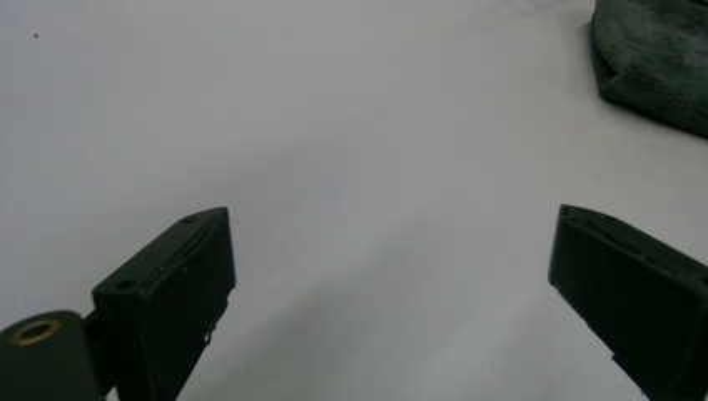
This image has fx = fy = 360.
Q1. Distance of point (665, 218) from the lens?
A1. I'd estimate 19.2 centimeters.

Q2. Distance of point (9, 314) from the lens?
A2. I'd estimate 12.7 centimeters.

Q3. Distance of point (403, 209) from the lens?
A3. I'd estimate 17.5 centimeters.

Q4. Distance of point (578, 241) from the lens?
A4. I'd estimate 8.1 centimeters.

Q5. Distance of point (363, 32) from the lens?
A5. I'd estimate 27.0 centimeters.

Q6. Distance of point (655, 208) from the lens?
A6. I'd estimate 19.5 centimeters.

